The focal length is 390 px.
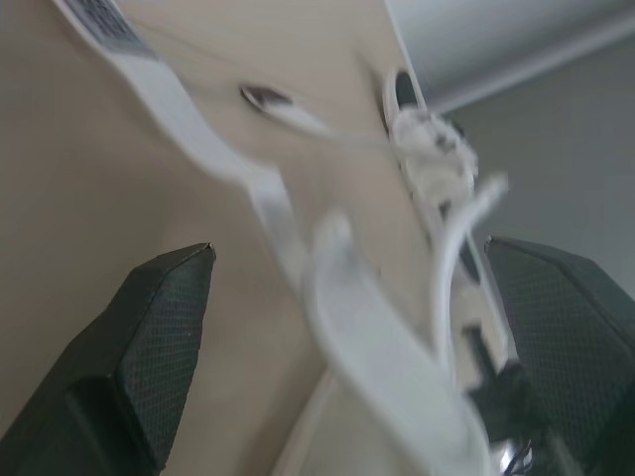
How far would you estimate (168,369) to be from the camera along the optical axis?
2.84 inches

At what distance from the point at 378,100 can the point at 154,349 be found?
42.7cm

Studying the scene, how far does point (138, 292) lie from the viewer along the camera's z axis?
6.9 centimetres

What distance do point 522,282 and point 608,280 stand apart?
1.8cm

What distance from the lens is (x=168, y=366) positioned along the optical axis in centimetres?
7.2

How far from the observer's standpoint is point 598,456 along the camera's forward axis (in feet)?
0.214

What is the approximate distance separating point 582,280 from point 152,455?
8.1cm

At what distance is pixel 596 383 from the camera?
6.3 cm

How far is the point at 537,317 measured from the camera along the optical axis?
0.263 feet

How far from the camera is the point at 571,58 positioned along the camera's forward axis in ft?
2.918

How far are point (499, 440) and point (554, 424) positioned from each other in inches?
6.74

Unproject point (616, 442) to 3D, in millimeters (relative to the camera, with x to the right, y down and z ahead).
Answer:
(49, 34, 63)

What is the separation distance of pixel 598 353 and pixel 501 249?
0.041 meters

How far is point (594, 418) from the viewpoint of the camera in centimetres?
6.4

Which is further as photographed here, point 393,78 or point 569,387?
point 393,78

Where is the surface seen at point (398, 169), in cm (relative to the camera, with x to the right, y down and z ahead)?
(8.7, -7.5, 42.6)

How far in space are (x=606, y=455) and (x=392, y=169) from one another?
14.34 inches

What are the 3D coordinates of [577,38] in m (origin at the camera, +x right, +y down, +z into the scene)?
(0.598, -0.462, 0.892)

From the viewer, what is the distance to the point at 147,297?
0.067m
